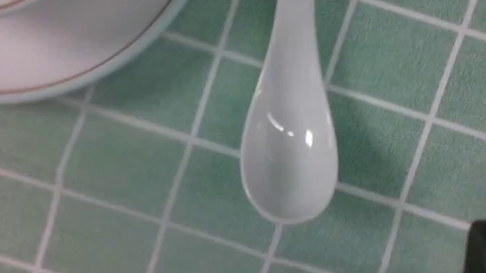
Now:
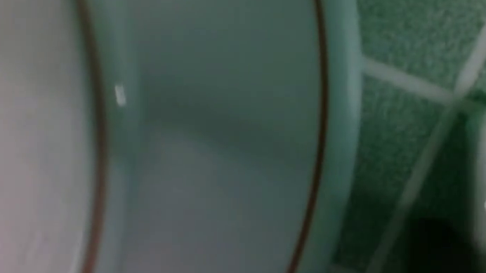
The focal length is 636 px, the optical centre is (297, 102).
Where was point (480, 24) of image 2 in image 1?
out of view
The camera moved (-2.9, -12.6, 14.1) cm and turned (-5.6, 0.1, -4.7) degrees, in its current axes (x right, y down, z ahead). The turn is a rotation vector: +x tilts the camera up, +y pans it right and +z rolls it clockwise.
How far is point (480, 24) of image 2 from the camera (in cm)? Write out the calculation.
Same point in image 1: out of view, so can't triangulate
Depth ≈ 11.4 cm
